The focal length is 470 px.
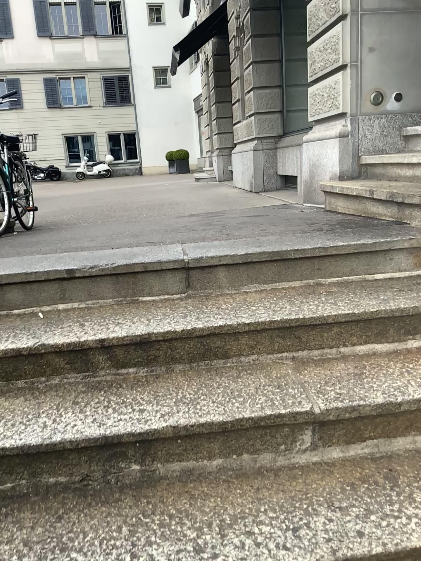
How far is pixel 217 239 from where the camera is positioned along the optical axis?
2.21 metres

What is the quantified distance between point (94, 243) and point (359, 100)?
7.12 ft

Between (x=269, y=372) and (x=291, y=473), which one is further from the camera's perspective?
(x=269, y=372)

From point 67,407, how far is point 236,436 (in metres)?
0.52

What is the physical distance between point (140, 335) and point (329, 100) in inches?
109

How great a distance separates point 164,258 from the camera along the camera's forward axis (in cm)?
191

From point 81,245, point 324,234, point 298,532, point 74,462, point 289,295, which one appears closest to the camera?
point 298,532

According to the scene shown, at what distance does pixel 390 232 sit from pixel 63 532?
169cm

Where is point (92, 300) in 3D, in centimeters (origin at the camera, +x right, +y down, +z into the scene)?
(-46, 10, 184)

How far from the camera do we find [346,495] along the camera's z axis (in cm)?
126

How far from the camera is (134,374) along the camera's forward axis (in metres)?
1.62

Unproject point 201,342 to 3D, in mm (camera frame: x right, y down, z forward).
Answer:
(-28, 242, 1672)

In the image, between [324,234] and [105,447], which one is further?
[324,234]

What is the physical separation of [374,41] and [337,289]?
7.30 ft

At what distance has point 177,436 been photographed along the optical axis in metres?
1.39

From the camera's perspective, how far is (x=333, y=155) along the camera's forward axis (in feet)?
11.7

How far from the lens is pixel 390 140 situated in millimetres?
3377

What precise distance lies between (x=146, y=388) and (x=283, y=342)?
0.51 metres

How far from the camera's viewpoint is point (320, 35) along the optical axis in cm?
360

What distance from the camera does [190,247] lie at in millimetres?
2035

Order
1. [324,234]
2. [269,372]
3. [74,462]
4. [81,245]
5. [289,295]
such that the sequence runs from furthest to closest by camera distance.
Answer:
[81,245] > [324,234] > [289,295] > [269,372] > [74,462]

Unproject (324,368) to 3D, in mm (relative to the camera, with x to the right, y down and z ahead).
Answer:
(395, 322, 1603)

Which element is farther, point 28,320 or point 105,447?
point 28,320
